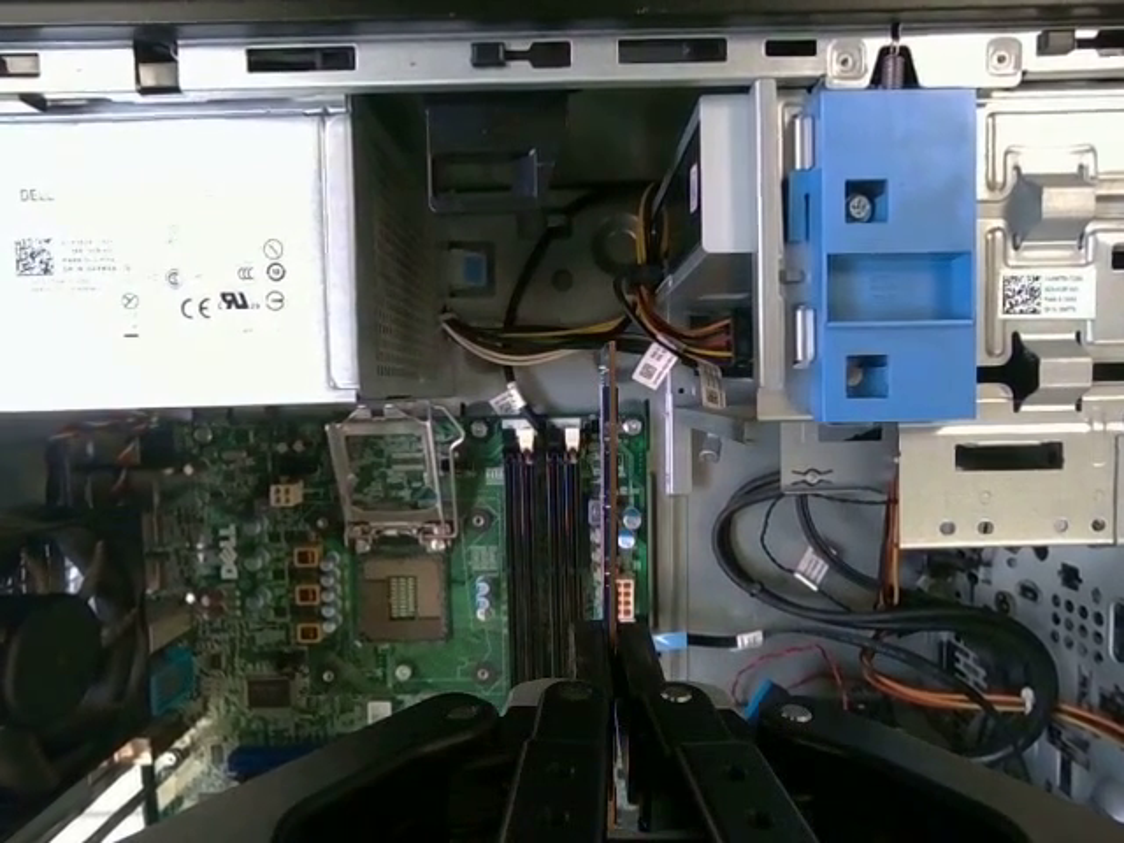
**Does the blue drive bracket at (x=884, y=201) surpass 0.022 metres in width? Answer yes or no.**
yes

**What is the real-world size of the blue drive bracket at (x=884, y=201) at its longest (m)?**
0.081 metres

